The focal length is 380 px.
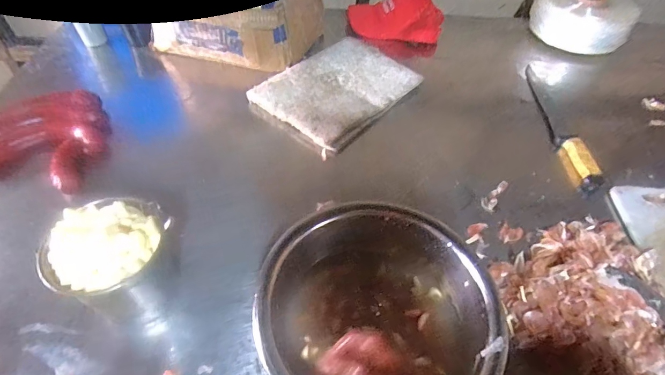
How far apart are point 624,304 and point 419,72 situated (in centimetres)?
61.7

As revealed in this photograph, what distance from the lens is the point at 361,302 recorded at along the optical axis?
0.55 meters

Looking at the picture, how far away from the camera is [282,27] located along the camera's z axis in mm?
841

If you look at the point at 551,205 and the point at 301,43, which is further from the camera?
the point at 301,43

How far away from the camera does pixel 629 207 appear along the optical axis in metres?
0.70

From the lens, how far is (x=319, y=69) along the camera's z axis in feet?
2.93

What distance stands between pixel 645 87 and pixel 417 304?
116.8 cm

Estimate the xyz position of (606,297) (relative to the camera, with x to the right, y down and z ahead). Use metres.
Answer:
(0.377, 0.151, 0.526)

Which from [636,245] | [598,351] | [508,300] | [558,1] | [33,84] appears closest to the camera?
[598,351]

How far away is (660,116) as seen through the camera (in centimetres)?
89.2

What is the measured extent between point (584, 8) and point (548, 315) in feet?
2.85

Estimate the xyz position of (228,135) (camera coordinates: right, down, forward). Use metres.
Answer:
(-0.271, -0.134, 0.994)

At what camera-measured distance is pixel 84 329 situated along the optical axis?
0.52m

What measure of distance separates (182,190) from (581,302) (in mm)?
646

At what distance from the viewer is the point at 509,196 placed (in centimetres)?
71.1

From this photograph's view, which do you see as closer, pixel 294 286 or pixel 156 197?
pixel 294 286

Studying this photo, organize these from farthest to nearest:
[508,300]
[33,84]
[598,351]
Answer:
[33,84] > [508,300] > [598,351]

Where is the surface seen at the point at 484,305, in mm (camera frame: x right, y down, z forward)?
(187, 146, 472)

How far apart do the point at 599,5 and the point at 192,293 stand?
1.16 metres

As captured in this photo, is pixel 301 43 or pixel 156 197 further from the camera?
pixel 301 43

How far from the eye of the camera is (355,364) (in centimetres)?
32.1

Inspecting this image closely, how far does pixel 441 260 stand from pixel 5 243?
2.162 feet

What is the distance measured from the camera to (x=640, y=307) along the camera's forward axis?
0.53m
